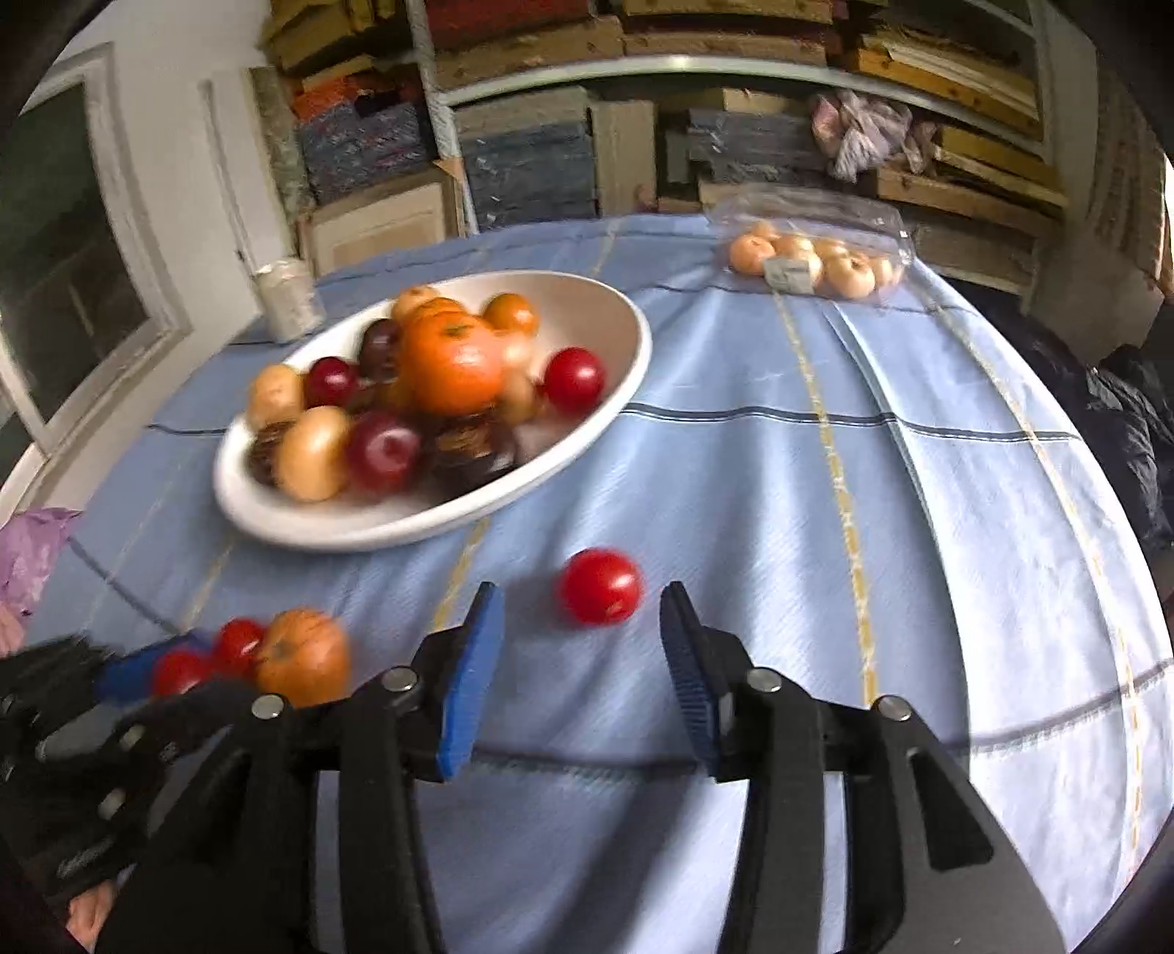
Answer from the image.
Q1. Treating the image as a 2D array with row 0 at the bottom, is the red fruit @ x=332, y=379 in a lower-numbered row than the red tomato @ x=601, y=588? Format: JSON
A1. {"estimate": "no"}

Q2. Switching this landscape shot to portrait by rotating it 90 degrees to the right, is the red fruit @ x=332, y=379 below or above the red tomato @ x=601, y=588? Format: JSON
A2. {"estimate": "above"}

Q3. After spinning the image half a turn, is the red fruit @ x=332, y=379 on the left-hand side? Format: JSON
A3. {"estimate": "no"}

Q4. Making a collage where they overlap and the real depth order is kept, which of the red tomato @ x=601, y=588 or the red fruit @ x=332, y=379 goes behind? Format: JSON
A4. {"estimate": "the red fruit"}

